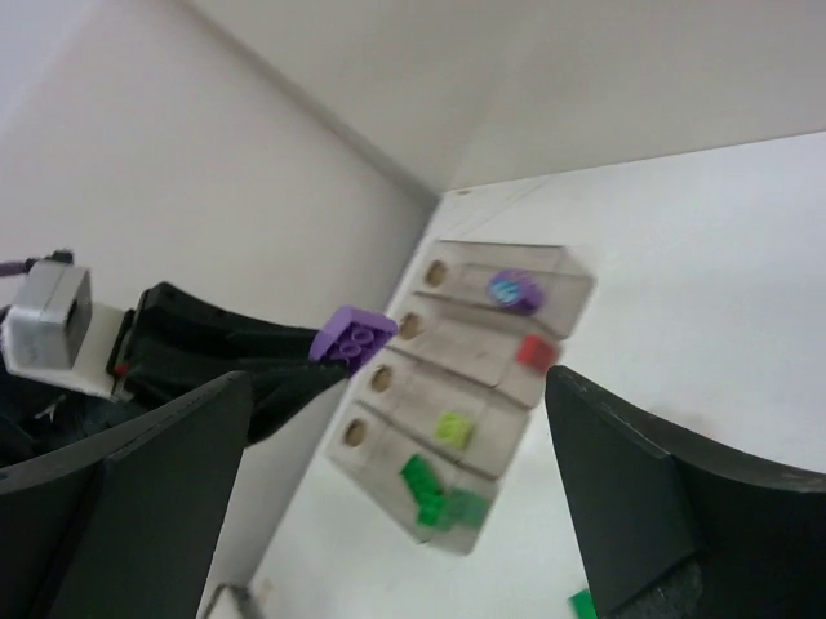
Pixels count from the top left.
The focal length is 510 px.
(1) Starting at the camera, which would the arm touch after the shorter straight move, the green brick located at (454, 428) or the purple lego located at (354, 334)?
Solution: The purple lego
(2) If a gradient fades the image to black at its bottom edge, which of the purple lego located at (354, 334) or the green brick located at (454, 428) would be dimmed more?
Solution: The green brick
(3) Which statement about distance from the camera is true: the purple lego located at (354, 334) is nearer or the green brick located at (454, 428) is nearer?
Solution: The purple lego is nearer
